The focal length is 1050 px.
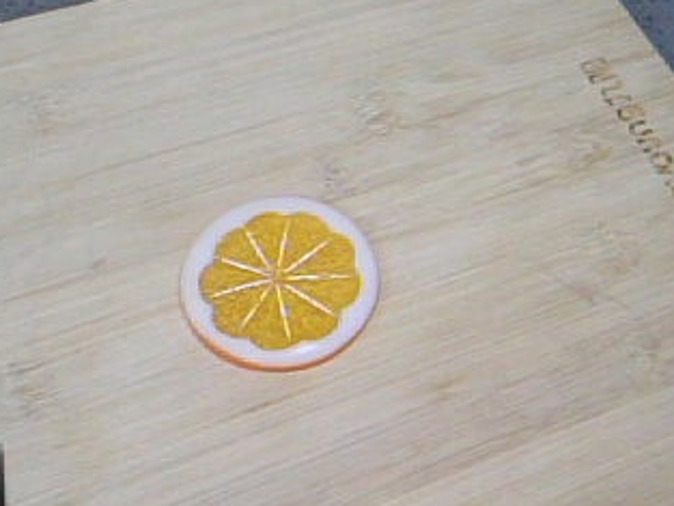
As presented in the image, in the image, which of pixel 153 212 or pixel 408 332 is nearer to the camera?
pixel 408 332

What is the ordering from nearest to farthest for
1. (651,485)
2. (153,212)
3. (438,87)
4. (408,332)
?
(651,485)
(408,332)
(153,212)
(438,87)

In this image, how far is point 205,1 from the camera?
0.38 metres

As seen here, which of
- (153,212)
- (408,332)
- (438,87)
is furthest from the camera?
(438,87)

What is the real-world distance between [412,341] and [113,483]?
90mm

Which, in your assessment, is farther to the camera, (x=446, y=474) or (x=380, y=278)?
(x=380, y=278)

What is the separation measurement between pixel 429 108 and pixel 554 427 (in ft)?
0.39

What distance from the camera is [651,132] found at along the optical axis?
345 millimetres

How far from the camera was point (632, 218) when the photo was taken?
0.33m

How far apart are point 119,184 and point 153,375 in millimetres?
68

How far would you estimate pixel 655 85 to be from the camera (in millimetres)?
356

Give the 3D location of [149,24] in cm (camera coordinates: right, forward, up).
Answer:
(-6.5, 37.0, 7.9)

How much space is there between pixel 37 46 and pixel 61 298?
0.10 m

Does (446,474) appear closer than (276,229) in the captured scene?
Yes

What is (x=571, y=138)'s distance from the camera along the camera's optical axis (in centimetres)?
34.4

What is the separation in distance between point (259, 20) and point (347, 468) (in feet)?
0.55

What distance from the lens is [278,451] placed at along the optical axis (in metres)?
0.28

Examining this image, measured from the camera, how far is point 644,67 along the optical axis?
360 millimetres

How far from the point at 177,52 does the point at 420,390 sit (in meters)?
0.15

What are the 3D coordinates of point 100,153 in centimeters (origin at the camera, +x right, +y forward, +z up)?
(-7.4, 33.8, 3.1)

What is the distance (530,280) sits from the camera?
0.32 meters

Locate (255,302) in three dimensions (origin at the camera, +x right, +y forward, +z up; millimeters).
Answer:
(-23, 305, -14)

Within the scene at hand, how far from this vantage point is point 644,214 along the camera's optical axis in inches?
12.91
